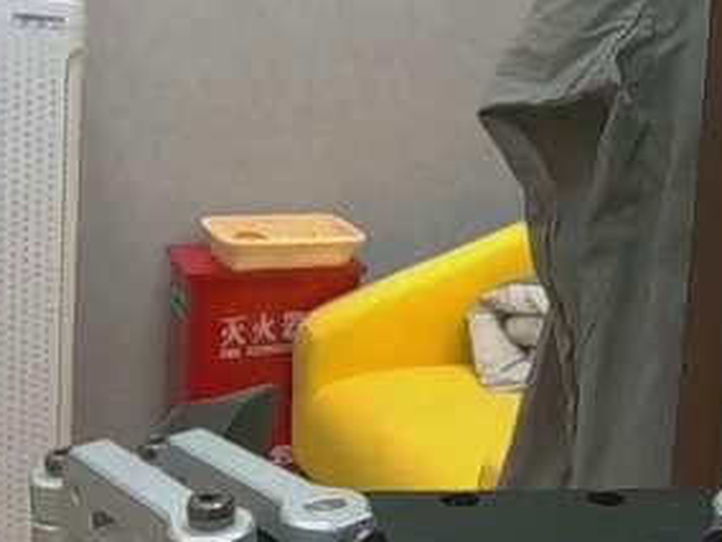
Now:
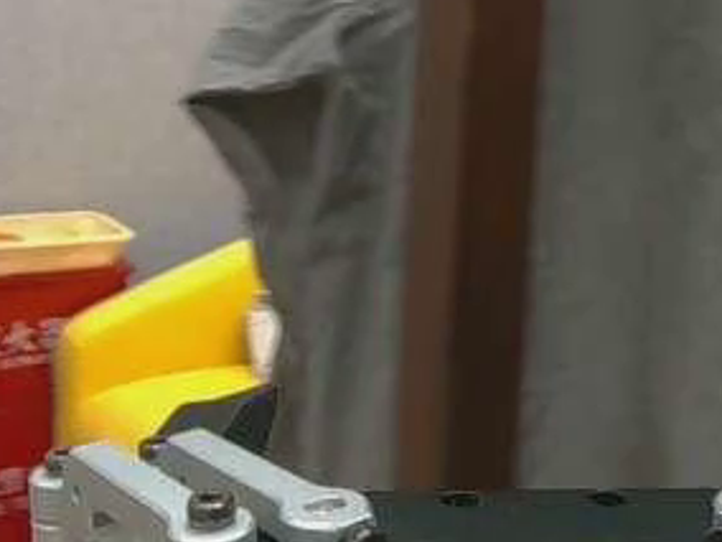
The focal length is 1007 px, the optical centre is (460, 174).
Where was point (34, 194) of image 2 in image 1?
[276, 198]
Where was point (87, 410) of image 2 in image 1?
[324, 400]
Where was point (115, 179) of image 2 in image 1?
[348, 186]
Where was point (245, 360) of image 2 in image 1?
[467, 359]
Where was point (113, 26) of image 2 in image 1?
[350, 43]
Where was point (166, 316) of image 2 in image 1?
[396, 316]
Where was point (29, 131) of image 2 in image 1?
[274, 139]
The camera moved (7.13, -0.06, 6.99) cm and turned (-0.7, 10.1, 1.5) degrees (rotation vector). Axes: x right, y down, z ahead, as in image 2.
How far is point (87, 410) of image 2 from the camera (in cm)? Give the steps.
Match in image 1: (324, 400)
Lens distortion: small
Corrected for the turn = (324, 400) rotated by (0.7, -10.1, -1.5) degrees = (144, 402)
Shift in x = 144 − 87 = 57 px
Pixels from centre = 144 − 460 = -316 px
Depth = (focal length × move right − pixels from centre × move ahead) / shift = (1007 × 7.13 − (-316) × 6.99) / 57 = (7179.91 − (-2208.84)) / 57 = 9388.75 / 57 = 164.7 cm
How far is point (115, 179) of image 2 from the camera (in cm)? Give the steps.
Match in image 1: (348, 186)
Lens distortion: small
Corrected for the turn = (348, 186) rotated by (0.7, -10.1, -1.5) degrees = (163, 179)
Shift in x = 163 − 115 = 48 px
Pixels from centre = 163 − 460 = -297 px
Depth = (focal length × move right − pixels from centre × move ahead) / shift = (1007 × 7.13 − (-297) × 6.99) / 48 = (7179.91 − (-2076.03)) / 48 = 9255.94 / 48 = 192.8 cm
